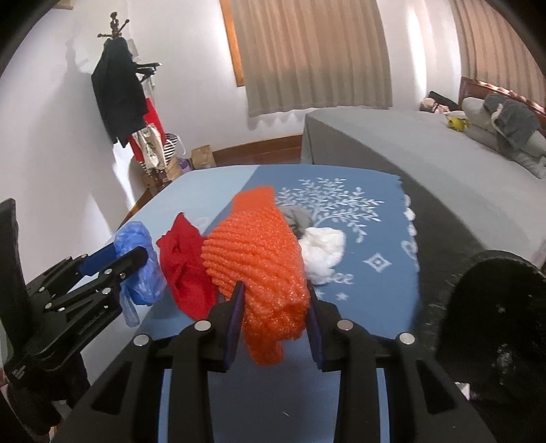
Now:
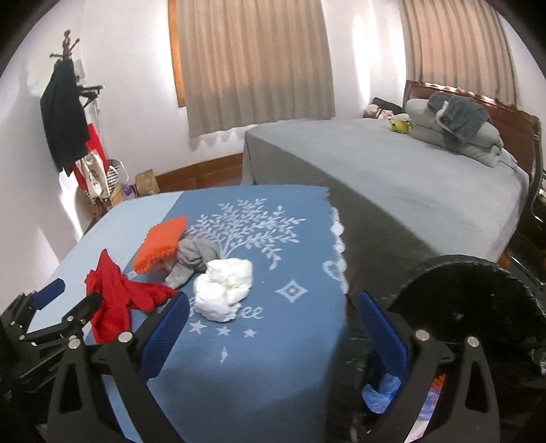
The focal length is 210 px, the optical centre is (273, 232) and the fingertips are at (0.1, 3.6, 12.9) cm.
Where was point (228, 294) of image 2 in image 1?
[327, 259]
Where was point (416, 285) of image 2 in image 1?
[466, 278]
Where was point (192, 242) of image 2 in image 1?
[290, 209]
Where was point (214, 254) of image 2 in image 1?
[310, 223]
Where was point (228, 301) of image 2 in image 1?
[327, 265]
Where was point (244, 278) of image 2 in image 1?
[338, 246]
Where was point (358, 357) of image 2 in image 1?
[435, 321]
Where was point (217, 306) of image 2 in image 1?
[318, 268]
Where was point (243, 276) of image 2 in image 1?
[338, 244]
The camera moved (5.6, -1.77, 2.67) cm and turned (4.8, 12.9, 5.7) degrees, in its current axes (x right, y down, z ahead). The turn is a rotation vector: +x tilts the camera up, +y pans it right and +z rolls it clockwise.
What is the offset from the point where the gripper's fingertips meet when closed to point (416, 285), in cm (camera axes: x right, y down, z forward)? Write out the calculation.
Same point in image 1: (466, 278)
Lens distortion: too large to triangulate
Estimated depth: about 18.9 cm
Right of the camera: about 15.9 cm
Down from the camera: about 6.0 cm
Offset = (right, down, depth) - fingertips = (15.9, 6.0, 18.9) - (0.1, 3.6, 12.9) = (15.8, 2.4, 6.0) cm
Between the fingers? no
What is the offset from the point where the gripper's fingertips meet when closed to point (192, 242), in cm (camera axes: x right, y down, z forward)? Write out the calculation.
Same point in image 1: (290, 209)
Lens distortion: too large to triangulate
Estimated depth: about 24.0 cm
Right of the camera: about -9.8 cm
Down from the camera: about 1.2 cm
Offset = (right, down, depth) - fingertips = (-9.8, 1.2, 24.0) - (0.1, 3.6, 12.9) = (-9.9, -2.4, 11.1) cm
Between the fingers? no
